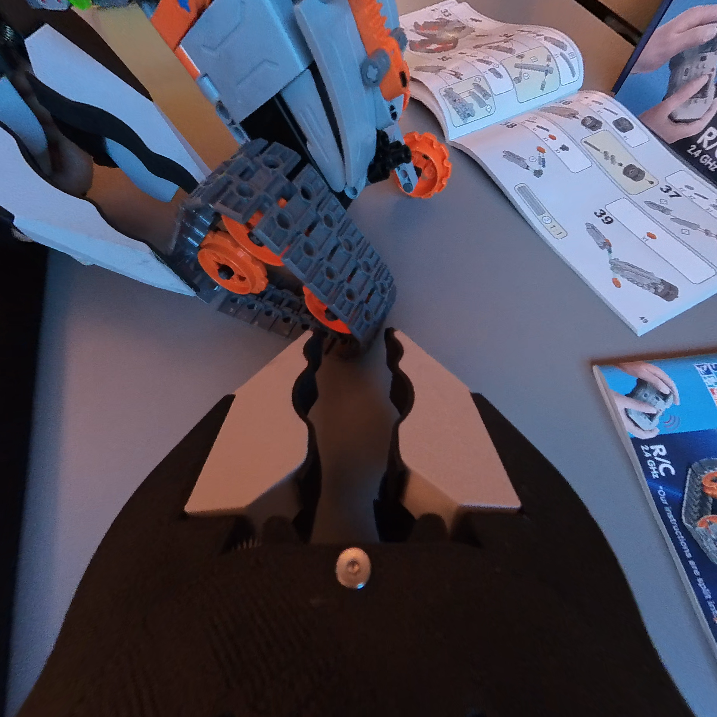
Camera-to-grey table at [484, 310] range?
The grey table at [484, 310] appears at a camera distance of 17.3 centimeters.
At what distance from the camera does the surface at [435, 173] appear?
From the lens, the surface at [435, 173] is about 18.4 centimeters away.
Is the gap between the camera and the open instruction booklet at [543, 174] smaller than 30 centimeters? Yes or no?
yes
